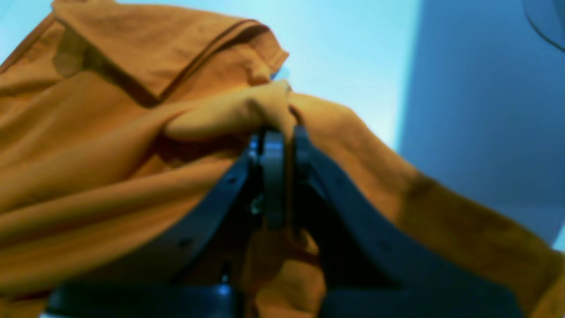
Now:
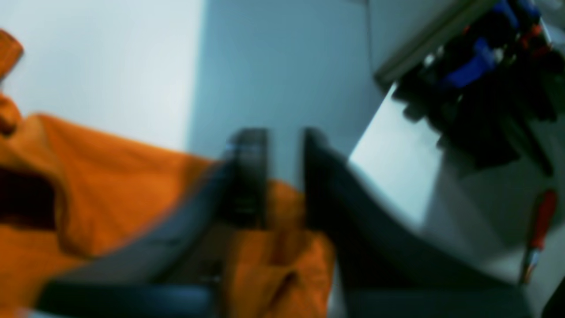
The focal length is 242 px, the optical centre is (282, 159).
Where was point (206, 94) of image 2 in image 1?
[398, 136]
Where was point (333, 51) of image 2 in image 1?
[533, 102]
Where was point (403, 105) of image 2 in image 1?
out of view
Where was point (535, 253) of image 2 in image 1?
out of view
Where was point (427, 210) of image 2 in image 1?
out of view
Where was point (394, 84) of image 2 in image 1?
out of view
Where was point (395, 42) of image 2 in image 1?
out of view
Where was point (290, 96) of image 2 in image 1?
[484, 147]
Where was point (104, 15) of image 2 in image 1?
[315, 57]
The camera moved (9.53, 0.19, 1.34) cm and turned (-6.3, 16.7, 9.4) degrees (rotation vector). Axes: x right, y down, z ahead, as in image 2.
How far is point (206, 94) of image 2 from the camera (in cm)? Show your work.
Match in image 1: (398, 136)
Lens distortion: small
Without the rotation = (398, 136) rotated by (6.3, -16.7, -9.4) degrees = (315, 100)
Shift in x = 315 - 206 = 109 px
Pixels from centre = 315 - 282 = 33 px
Depth = (focal length · move right - pixels from centre · move ahead) / shift = (242 · 9.53 - 33 · 1.34) / 109 = (2306.26 - 44.22) / 109 = 2262.04 / 109 = 20.8 cm
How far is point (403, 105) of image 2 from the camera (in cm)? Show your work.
Match in image 1: out of view, so can't triangulate
Depth by eye ≈ 26.9 cm
